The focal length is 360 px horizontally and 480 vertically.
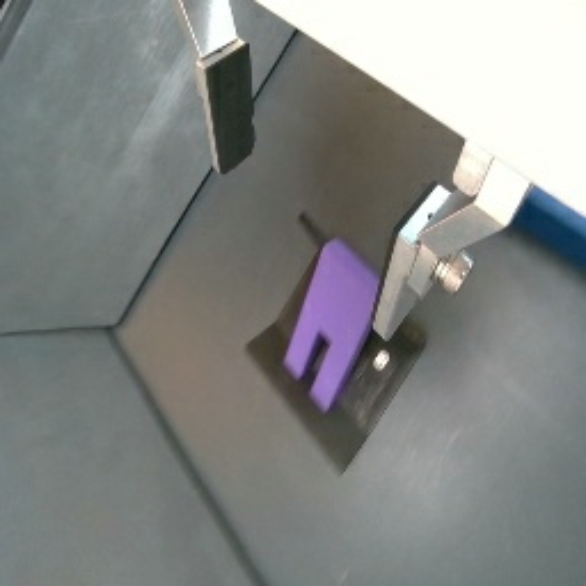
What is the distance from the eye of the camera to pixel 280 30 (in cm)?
39.4

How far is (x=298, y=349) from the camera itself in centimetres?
31.6

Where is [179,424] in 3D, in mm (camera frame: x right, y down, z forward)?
(-116, 108, 389)

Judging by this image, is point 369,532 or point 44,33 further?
point 44,33

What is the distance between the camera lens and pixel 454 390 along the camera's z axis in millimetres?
301

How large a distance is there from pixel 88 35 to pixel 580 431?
1.674ft

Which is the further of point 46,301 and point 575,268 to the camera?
point 46,301

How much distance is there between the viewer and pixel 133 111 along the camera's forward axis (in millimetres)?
380

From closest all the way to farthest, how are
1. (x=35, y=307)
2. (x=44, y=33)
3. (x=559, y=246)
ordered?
(x=559, y=246) → (x=44, y=33) → (x=35, y=307)

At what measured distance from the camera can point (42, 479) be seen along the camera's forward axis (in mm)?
335

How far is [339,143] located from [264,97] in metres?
0.10

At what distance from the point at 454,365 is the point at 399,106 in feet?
0.63

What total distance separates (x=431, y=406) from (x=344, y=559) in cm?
12.7

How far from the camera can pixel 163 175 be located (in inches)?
15.79

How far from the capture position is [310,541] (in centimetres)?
32.5

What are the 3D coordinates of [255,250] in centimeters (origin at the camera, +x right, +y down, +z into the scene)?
(-3.3, -3.4, 38.5)

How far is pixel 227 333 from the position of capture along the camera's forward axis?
1.257 feet

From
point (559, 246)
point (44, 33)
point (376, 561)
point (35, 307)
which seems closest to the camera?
point (559, 246)

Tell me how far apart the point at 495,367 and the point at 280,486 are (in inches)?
8.16

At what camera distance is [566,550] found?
26.2 cm

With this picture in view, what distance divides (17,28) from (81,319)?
0.23 m

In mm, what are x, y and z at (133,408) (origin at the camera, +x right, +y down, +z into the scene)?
(-168, 96, 392)

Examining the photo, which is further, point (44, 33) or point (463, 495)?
point (44, 33)
